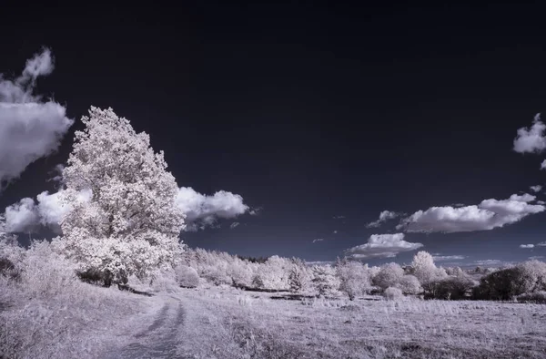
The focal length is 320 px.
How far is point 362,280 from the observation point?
1989 inches

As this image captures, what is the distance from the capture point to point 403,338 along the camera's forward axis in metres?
12.3

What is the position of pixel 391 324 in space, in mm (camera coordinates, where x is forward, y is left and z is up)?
(16766, -6209, -7588)

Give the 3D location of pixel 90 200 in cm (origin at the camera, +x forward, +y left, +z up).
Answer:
(2061, 1173, -137)

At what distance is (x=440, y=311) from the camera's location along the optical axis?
22828mm

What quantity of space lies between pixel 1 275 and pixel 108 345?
5.36 metres

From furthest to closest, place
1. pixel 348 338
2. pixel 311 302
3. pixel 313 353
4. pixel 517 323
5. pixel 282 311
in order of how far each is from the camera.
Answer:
pixel 311 302 > pixel 282 311 > pixel 517 323 > pixel 348 338 > pixel 313 353

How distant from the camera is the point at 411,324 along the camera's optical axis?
53.2ft

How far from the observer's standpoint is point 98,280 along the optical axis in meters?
21.4

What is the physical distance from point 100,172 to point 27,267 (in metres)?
9.33

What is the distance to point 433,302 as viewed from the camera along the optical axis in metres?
31.0

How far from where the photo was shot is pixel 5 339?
7.19 metres

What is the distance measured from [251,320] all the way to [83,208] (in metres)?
12.3

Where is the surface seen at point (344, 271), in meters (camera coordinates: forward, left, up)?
(52.31, -11.65, -14.92)

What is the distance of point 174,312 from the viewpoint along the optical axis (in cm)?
2025

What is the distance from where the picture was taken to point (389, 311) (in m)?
24.4

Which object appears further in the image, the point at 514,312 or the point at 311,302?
the point at 311,302

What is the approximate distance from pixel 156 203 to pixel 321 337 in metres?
13.5

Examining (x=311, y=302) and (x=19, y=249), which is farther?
(x=311, y=302)

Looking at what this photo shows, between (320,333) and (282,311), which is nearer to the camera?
(320,333)

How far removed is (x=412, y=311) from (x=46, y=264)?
23509 mm

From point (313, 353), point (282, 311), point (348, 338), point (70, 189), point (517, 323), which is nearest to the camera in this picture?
point (313, 353)

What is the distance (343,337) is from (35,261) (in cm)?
1293
